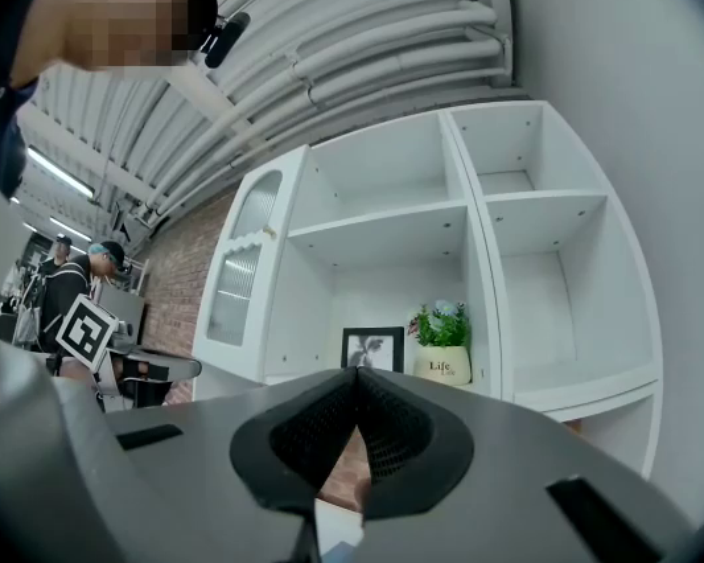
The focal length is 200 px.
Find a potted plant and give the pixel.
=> [440, 342]
